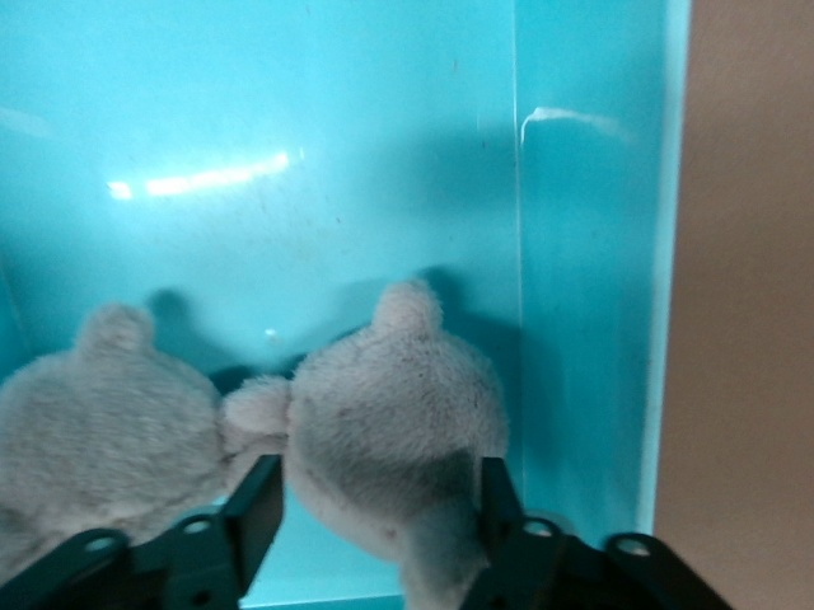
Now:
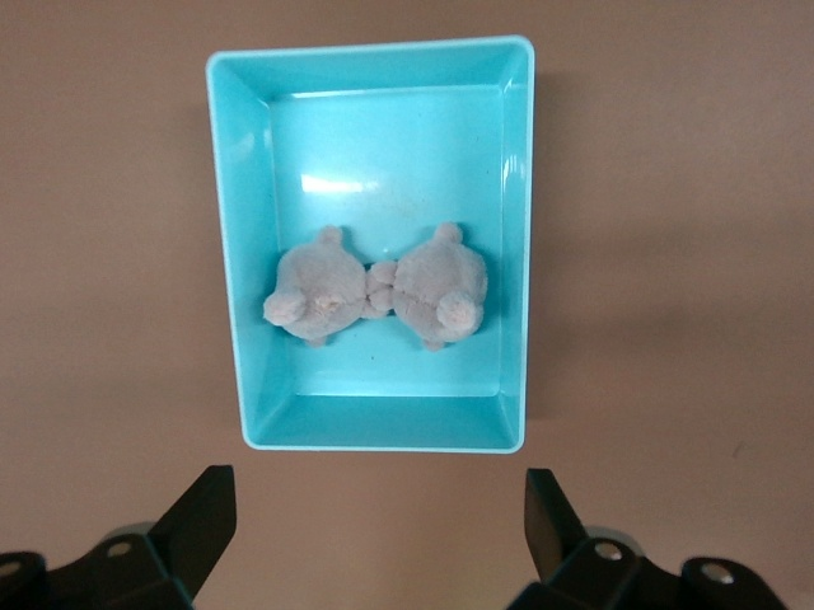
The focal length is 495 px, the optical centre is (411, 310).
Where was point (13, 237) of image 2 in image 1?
out of view
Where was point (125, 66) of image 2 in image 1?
out of view
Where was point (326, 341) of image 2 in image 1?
hidden
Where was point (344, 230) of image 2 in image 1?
[159, 303]
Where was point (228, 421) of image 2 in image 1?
out of view
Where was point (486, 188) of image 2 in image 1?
[482, 183]
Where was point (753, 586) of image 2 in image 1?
on the gripper
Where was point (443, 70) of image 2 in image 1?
out of view
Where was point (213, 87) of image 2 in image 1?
out of view
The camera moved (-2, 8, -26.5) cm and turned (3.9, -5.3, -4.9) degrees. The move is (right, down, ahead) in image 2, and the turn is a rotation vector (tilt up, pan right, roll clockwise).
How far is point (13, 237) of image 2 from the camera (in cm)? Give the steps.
In image 1: out of view, so can't triangulate
Estimated depth ≈ 50.8 cm
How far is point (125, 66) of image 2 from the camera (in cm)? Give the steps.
In image 1: out of view, so can't triangulate
Estimated depth ≈ 46.5 cm
